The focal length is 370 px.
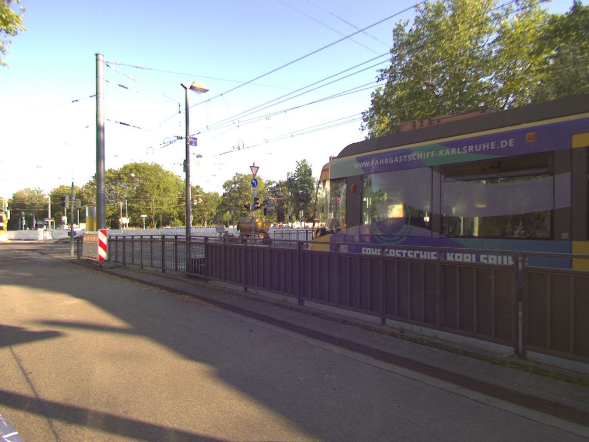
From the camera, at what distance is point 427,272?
4.09 meters

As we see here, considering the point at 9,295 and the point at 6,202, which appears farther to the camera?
the point at 6,202

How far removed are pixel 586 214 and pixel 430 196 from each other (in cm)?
219

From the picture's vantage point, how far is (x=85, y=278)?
31.4ft

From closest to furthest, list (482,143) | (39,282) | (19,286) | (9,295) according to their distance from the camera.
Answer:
(482,143) → (9,295) → (19,286) → (39,282)

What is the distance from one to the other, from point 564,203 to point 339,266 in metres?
3.26

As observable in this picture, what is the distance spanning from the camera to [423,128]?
7.22 m

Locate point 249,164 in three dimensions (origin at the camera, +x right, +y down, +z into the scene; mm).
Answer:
(-2959, -3568, 23892)

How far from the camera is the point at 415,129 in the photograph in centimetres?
727

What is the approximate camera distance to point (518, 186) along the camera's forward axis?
5814 mm

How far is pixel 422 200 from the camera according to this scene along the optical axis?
273 inches

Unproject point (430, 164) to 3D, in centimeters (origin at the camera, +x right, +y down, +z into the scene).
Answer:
(245, -99, 681)

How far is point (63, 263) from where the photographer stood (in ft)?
45.6

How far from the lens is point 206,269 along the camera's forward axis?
24.8 ft

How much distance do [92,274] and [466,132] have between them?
428 inches

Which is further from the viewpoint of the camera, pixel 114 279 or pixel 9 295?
pixel 114 279

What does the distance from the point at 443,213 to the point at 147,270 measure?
7.47 metres

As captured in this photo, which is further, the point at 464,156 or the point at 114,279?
the point at 114,279

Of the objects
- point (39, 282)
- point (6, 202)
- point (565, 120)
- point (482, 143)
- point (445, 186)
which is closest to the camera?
point (565, 120)

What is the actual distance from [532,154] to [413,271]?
3.07 m

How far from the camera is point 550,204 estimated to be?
18.1ft

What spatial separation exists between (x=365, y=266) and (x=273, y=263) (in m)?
1.76

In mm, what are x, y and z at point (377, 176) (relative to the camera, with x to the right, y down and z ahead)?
(1683, -889, 7647)
